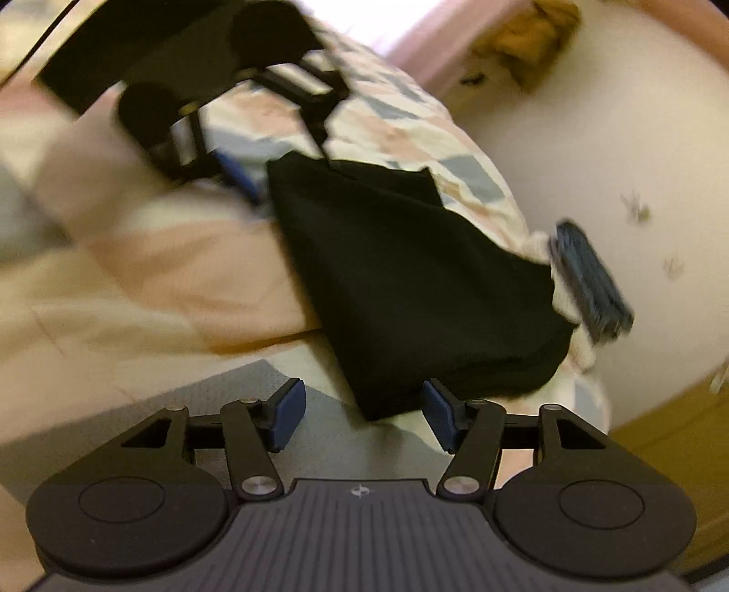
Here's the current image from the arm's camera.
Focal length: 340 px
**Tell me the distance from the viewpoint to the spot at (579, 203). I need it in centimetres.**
Approx. 144.9 cm.

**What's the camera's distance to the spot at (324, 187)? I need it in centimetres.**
Approx. 24.7 cm.

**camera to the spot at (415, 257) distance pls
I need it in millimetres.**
Approx. 287 mm.

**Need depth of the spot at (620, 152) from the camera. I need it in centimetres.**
Approx. 124.4 cm.

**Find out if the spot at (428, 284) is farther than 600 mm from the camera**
No.

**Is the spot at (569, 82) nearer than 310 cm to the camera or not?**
Yes.

